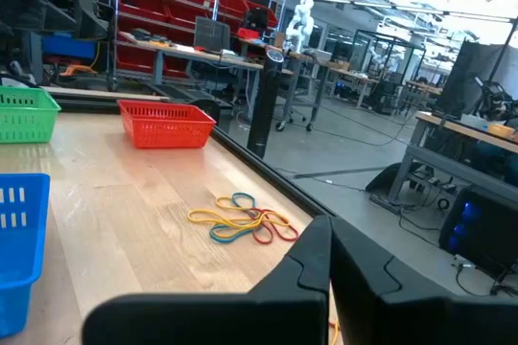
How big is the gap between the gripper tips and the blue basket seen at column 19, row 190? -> 31.5 cm
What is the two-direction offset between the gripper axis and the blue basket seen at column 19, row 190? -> 26.5 cm to the left; 5.7 cm down
